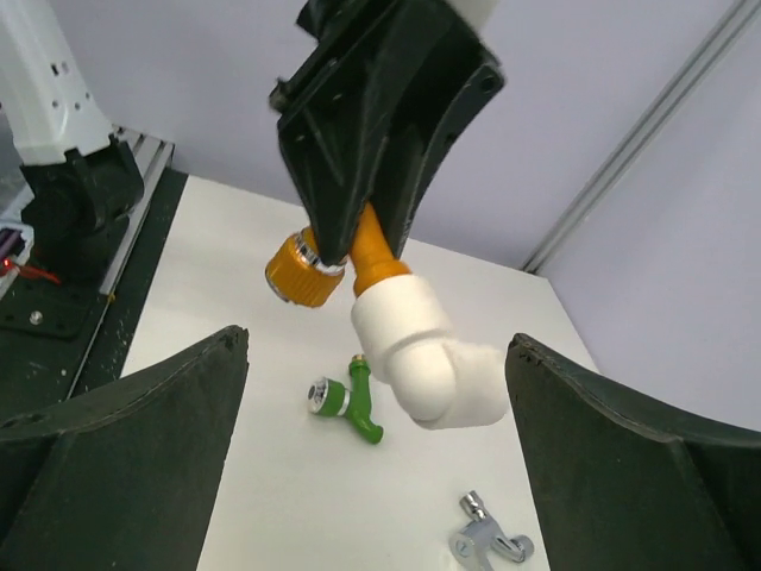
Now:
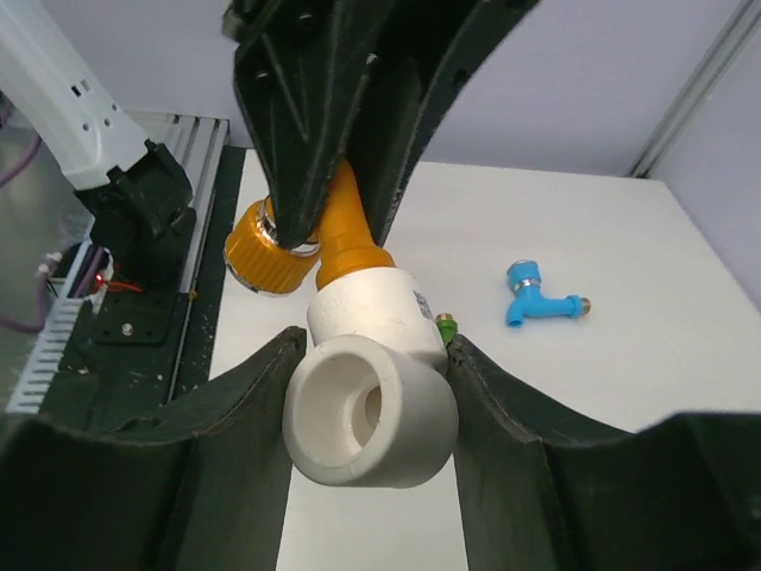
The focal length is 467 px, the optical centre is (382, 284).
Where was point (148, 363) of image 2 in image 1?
[52, 356]
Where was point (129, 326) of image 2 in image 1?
[38, 315]
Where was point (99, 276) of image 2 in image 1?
[7, 261]
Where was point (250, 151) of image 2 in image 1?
[193, 177]
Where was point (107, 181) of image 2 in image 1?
[63, 160]
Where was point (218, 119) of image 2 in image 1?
[163, 141]
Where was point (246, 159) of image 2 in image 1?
[187, 184]
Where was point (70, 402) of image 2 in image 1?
out of view
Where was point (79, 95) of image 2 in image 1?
[56, 74]
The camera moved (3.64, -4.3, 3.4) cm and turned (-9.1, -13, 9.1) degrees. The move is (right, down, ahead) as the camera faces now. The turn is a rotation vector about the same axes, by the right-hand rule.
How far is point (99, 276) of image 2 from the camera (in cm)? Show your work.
Same point in image 1: (7, 261)
Lens distortion: small
Without the rotation = (7, 261) rotated by (9.1, 13, -9.1) degrees = (149, 239)
Parallax in x = 149 - 99 = 50 px
Pixels from centre = 149 - 382 = -233 px
Depth = (focal length * move right - pixels from centre * move ahead) / parallax = (467 * 3.64 - (-233) * 3.4) / 50 = (1699.88 - (-792.2)) / 50 = 2492.08 / 50 = 49.8 cm
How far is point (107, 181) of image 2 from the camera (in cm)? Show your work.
Same point in image 1: (63, 160)
Lens distortion: small
Without the rotation = (63, 160) rotated by (9.1, 13, -9.1) degrees = (170, 138)
Parallax in x = 170 - 107 = 63 px
Pixels from centre = 170 - 382 = -212 px
Depth = (focal length * move right - pixels from centre * move ahead) / parallax = (467 * 3.64 - (-212) * 3.4) / 63 = (1699.88 - (-720.8)) / 63 = 2420.68 / 63 = 38.4 cm
